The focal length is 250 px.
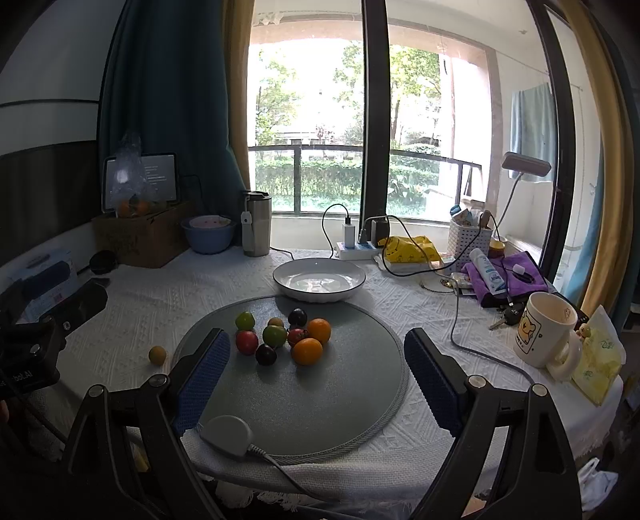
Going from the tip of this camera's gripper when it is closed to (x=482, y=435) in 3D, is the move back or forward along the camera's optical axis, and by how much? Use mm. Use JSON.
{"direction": "back", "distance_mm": 88}

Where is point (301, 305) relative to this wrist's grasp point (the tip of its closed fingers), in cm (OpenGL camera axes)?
(-2.8, -3.8, -28.8)

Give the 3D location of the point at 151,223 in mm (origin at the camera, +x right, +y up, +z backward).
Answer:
(-384, 89, -474)

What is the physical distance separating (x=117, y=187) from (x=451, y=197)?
242.8cm

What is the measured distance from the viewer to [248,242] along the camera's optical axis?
23.65 inches

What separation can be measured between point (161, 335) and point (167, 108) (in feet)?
2.15

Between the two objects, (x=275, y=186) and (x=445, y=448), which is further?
(x=275, y=186)

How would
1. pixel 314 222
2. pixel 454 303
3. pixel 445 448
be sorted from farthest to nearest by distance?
pixel 314 222
pixel 454 303
pixel 445 448

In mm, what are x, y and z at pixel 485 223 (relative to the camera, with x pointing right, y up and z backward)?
(424, 96, -506)

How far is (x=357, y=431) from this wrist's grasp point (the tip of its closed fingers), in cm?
15.2

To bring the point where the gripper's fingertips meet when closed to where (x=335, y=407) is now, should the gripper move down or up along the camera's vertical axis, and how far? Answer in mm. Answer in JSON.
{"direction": "down", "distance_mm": 117}

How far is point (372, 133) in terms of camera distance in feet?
2.04

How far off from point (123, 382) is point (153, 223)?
1.273 feet

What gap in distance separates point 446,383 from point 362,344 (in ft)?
0.88

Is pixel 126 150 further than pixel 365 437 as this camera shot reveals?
Yes

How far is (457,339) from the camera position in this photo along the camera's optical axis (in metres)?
0.32

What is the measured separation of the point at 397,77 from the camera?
1684mm

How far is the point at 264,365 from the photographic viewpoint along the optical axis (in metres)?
0.28

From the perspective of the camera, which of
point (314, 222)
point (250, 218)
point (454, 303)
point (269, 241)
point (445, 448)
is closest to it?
point (445, 448)

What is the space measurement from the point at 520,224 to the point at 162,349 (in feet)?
8.95

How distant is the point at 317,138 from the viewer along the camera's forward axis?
1.89 m

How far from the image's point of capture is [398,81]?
1.70m

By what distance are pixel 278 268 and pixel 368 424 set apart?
35.1 cm

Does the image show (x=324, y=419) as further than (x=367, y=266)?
No

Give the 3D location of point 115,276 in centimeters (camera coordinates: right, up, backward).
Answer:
(-50.5, -3.7, -46.5)

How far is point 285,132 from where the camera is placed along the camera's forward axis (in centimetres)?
186.7

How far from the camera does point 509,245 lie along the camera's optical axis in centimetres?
182.4
